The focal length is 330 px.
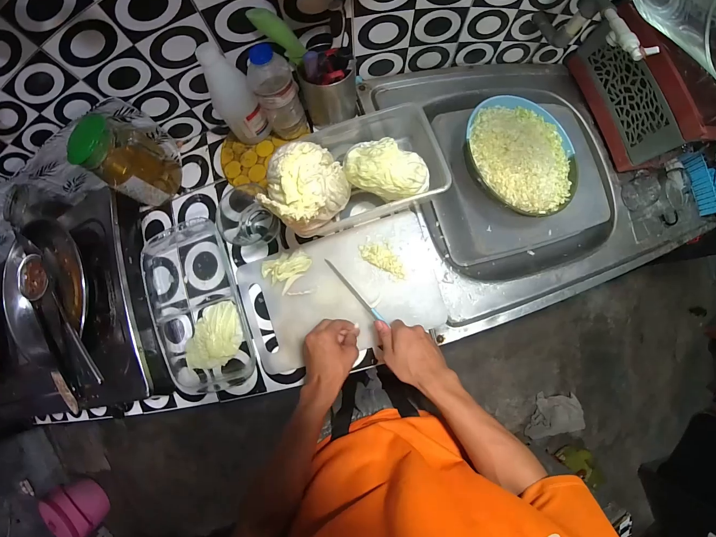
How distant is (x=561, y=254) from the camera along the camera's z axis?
2.035ft

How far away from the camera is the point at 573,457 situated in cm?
114.7

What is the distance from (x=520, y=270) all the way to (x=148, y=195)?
71.9 cm

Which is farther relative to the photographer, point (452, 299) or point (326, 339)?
point (452, 299)

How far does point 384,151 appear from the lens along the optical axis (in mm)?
428

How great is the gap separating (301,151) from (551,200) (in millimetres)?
377

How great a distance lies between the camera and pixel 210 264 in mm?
560

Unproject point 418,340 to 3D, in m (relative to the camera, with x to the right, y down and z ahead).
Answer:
(0.084, 0.098, 0.448)

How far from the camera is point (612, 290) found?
4.288 ft

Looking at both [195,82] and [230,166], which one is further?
[230,166]

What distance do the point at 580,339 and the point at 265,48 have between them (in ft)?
5.46

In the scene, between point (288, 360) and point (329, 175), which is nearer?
point (329, 175)

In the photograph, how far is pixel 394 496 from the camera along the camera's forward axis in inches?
11.70

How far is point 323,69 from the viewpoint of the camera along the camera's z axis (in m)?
0.44

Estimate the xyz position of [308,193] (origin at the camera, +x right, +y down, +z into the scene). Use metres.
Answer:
(-0.050, -0.076, 0.333)

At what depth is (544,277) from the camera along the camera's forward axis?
1.823 feet

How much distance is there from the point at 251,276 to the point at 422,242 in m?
0.30

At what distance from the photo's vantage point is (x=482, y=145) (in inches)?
17.58

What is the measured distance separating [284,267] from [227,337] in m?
0.16

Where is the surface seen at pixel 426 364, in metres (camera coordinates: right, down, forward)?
(0.092, 0.128, 0.429)

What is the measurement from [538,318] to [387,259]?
3.586 feet
